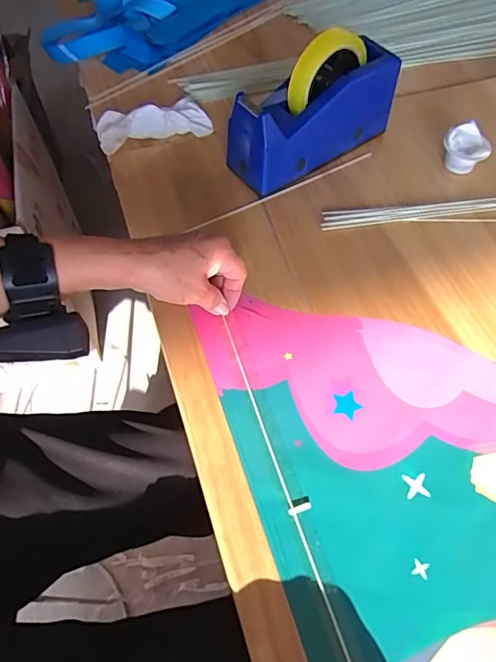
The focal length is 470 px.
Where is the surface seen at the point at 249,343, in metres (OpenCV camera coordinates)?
(0.002, 0.012, 0.441)

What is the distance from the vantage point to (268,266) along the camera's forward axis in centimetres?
48.7

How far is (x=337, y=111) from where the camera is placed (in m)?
0.514

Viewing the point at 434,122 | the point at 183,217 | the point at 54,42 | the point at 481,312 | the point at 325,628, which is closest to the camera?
the point at 325,628

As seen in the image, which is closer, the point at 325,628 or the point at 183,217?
the point at 325,628

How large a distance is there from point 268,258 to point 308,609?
0.318 m

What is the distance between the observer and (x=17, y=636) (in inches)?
14.81

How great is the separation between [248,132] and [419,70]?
358mm

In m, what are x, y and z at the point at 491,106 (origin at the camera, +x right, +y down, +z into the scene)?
(0.337, -0.311, 0.637)

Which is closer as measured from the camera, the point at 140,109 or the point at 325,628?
the point at 325,628

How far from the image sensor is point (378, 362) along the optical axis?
0.427 metres

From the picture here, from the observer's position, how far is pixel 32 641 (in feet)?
1.229

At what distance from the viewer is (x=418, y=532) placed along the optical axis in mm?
357

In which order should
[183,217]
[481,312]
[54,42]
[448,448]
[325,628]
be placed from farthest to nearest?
1. [54,42]
2. [183,217]
3. [481,312]
4. [448,448]
5. [325,628]

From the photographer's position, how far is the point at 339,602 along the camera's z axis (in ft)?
1.091

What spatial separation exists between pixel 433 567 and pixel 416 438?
97 mm

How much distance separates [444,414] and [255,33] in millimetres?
651

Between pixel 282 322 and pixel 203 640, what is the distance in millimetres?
269

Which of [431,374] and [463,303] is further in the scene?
[463,303]

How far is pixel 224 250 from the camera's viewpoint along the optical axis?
1.305 ft

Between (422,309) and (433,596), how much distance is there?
0.249m

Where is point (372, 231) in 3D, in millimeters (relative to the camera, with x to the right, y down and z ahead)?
(139, -110, 514)

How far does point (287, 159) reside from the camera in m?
0.513
